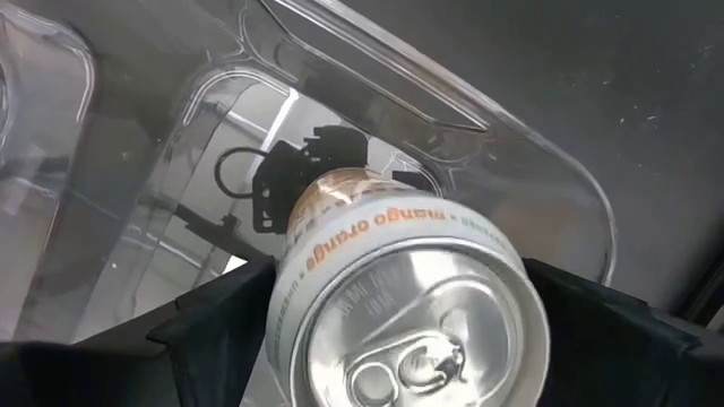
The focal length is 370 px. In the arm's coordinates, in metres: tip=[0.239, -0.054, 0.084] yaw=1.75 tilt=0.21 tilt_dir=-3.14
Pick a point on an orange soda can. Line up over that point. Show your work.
Orange soda can: pixel (396, 284)
Spot straight below the gripper: (400, 268)
Offset right in the picture ≈ -0.006 m
Offset up in the picture ≈ 0.008 m, after correcting for the viewing angle (in raw pixels, the point is below the landing spot)
Picture right, in the arm's axes = (cos(yaw), sin(yaw)) = (cos(1.75), sin(1.75)) = (-0.178, 0.984)
Picture up, in the arm's axes = (-sin(yaw), cos(yaw)) = (-0.984, -0.178)
Move = offset right · picture right + offset up · picture up = -0.006 · (-0.178, 0.984) + 0.008 · (-0.984, -0.178) = (-0.007, -0.007) m
Goal = tip + move = (0.239, -0.054) + (-0.007, -0.007) = (0.232, -0.061) m
Distance to move = √((-0.007)² + (-0.007)²) = 0.010 m
Already lined up (within 0.02 m)? 0.010 < 0.02, so yes
